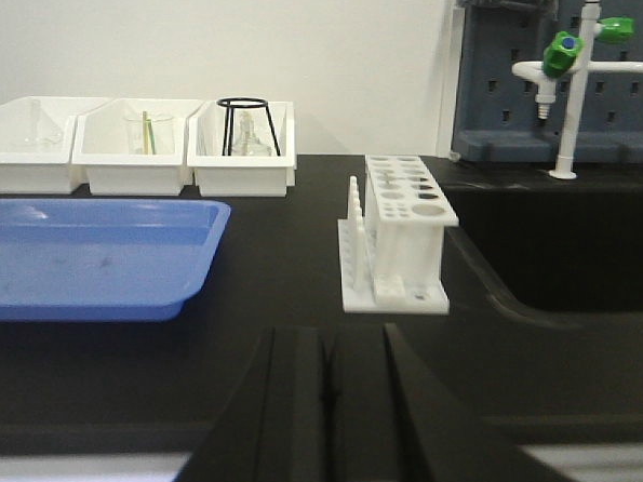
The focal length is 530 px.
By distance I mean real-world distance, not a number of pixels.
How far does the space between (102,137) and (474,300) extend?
0.62 m

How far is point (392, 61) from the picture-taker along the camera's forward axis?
1.00 m

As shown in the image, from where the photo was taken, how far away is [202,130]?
832 mm

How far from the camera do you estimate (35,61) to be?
985 mm

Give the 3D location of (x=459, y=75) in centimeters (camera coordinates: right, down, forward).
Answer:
(26.0, -31.2, 99.7)

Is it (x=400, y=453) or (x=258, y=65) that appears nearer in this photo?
(x=400, y=453)

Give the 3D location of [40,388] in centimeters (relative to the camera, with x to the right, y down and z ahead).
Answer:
(-20.8, 10.9, 40.6)

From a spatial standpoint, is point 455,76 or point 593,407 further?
point 455,76

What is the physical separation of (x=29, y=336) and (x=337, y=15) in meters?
0.76

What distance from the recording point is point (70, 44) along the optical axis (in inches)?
38.40

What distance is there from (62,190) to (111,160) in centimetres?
10.3

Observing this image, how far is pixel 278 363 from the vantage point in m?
0.10

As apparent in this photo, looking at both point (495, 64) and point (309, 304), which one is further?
point (495, 64)

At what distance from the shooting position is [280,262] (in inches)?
23.69

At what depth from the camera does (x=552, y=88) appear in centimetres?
72.6

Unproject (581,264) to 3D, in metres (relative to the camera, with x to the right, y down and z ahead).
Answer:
(0.450, 0.040, 0.927)

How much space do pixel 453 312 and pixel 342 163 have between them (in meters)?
0.54

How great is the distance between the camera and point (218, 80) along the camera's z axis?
1.00m

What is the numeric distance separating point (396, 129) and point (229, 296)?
63.5cm

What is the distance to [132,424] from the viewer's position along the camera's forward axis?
0.38 meters

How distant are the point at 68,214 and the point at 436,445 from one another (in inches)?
27.25

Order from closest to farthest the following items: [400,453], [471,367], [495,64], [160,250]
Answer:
1. [400,453]
2. [471,367]
3. [160,250]
4. [495,64]

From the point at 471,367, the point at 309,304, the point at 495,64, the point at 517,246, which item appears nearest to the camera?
the point at 471,367
